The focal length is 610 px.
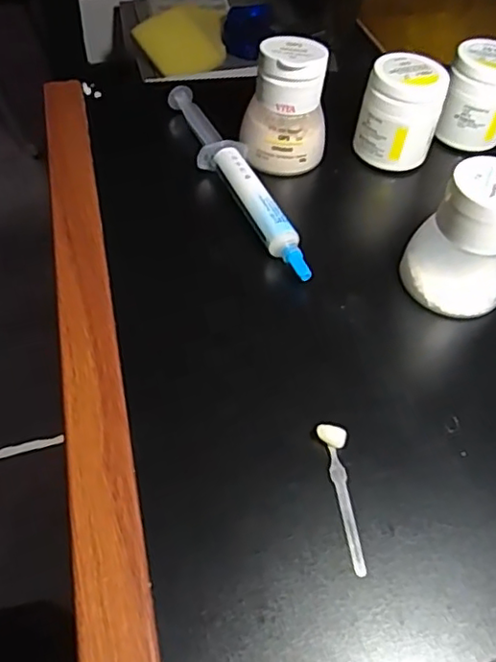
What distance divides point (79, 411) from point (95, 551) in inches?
2.21

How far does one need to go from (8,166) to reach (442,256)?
4.950 feet

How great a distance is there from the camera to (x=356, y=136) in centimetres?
35.9

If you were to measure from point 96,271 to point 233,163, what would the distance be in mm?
98

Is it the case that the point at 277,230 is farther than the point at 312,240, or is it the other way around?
the point at 312,240

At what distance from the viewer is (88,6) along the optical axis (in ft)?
3.125

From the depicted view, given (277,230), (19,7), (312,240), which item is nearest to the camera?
(277,230)

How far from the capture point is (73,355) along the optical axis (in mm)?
259

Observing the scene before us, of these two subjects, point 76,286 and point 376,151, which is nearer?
point 76,286

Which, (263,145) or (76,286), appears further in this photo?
(263,145)

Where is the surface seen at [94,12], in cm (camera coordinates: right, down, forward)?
(-24.8, -51.3, 95.9)

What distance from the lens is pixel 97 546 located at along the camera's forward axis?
21.3 centimetres

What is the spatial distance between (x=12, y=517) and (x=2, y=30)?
1.101 m

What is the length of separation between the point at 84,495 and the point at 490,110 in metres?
0.304

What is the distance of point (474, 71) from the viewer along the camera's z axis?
0.348m

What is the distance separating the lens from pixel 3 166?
157.0cm

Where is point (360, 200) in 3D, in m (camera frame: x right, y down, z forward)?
(0.067, -0.078, 0.362)

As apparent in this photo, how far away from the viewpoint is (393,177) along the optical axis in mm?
362

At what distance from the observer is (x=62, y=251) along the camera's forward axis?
301 mm

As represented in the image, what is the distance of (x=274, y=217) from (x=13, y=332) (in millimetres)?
1113

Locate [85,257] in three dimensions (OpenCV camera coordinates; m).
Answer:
(-0.079, -0.036, 0.297)

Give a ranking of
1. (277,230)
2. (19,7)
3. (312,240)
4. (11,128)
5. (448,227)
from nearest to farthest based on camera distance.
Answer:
(448,227) → (277,230) → (312,240) → (19,7) → (11,128)

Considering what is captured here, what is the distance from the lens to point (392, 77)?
32.7 cm
